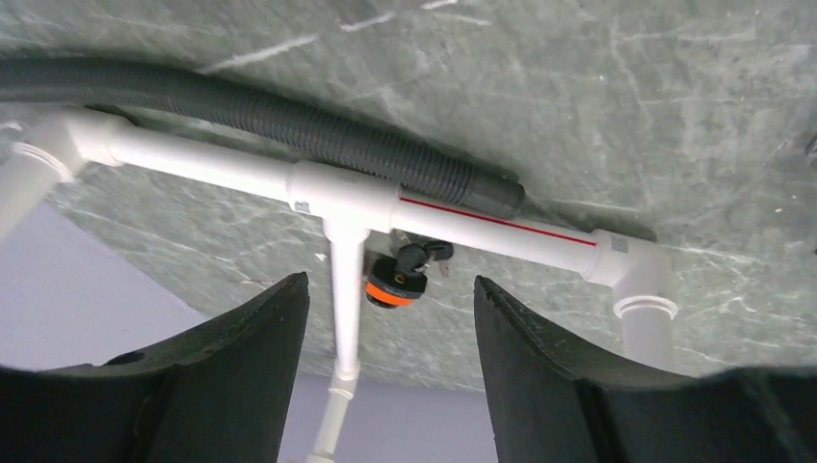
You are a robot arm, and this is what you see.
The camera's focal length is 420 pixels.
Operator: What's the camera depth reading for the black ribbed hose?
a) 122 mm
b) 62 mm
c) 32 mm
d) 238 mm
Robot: d) 238 mm
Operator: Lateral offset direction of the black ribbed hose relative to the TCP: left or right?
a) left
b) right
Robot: a) left
